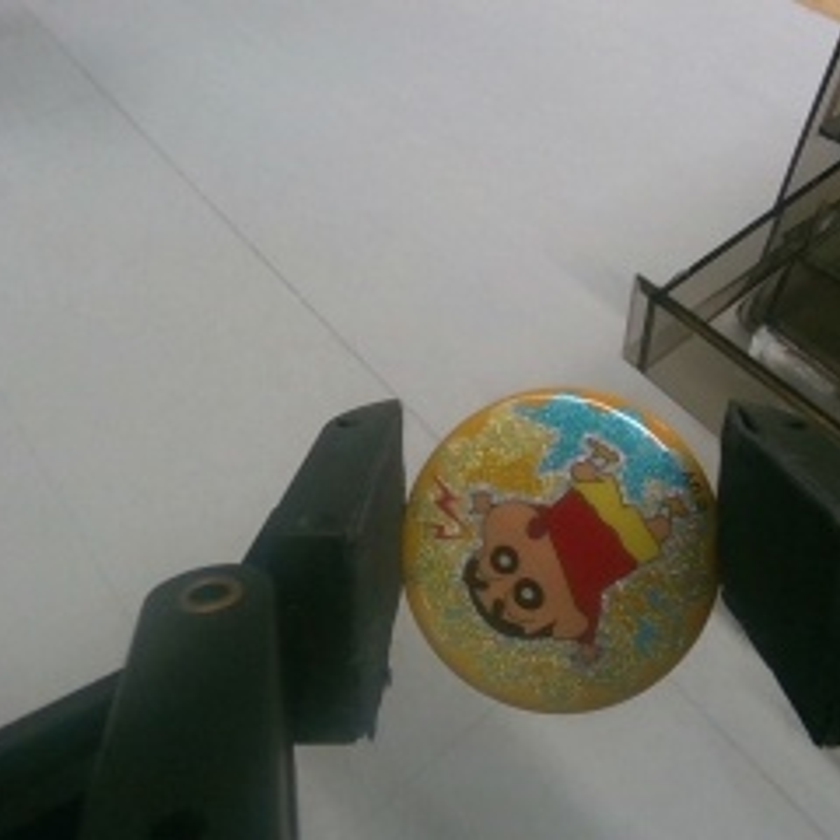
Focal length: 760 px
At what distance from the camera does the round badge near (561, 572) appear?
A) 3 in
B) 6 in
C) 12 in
A
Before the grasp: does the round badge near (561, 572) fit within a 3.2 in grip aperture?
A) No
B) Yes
B
